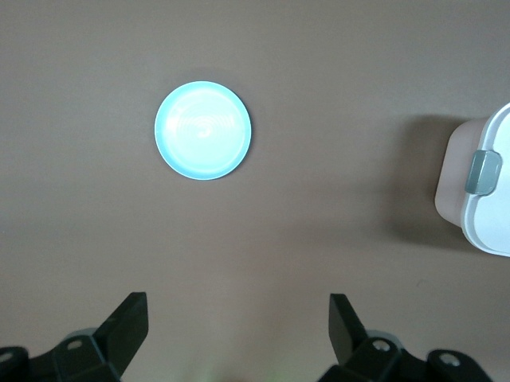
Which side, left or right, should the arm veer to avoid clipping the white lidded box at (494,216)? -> left
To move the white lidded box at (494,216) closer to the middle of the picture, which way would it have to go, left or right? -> left
